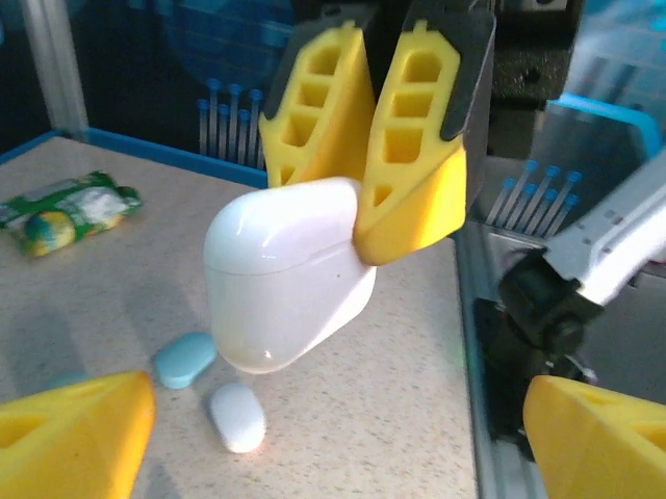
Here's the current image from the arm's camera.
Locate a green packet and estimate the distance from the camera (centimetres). (x=68, y=213), 50.0 centimetres
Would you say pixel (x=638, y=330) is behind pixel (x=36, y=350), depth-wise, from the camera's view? yes
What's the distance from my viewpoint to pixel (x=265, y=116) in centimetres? 12.5 centimetres
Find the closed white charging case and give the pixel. (x=286, y=274)
